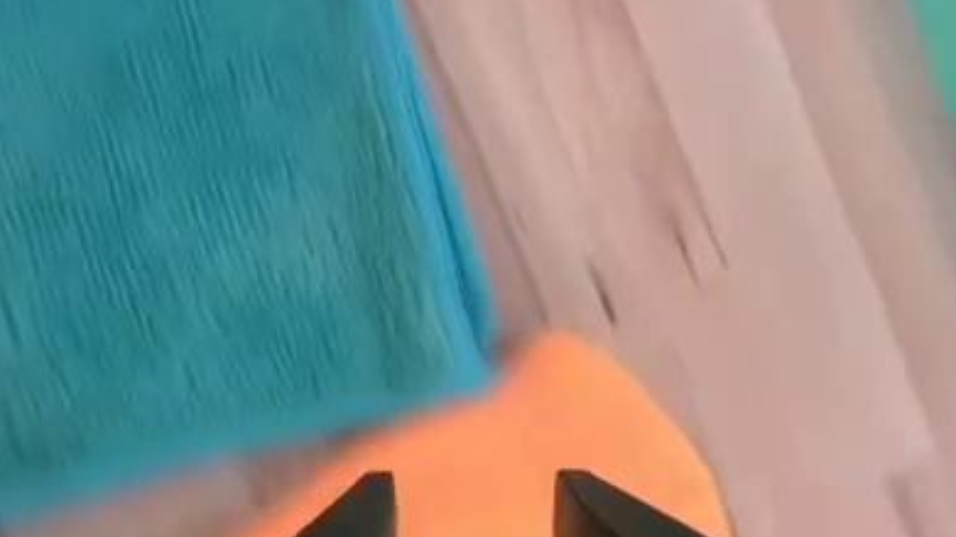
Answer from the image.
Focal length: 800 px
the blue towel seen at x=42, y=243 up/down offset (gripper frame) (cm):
2.3 up
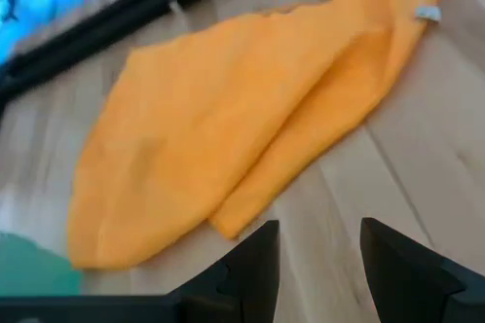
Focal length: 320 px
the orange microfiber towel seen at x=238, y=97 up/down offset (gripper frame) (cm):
2.7 up
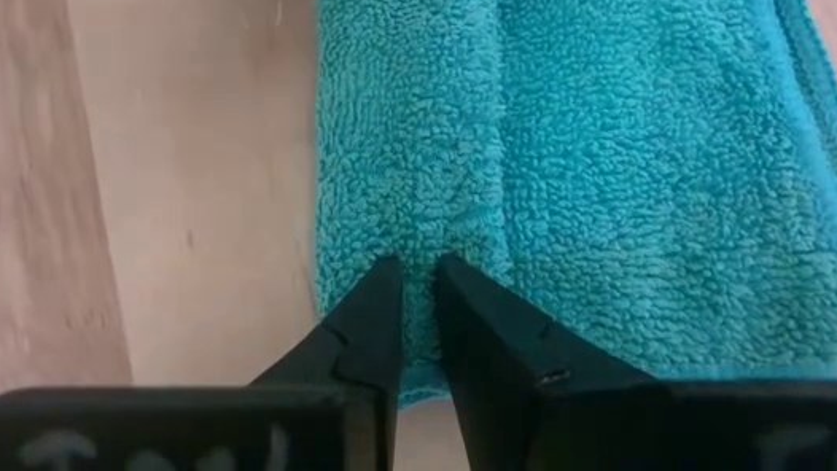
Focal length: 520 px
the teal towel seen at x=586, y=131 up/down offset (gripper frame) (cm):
2.4 up
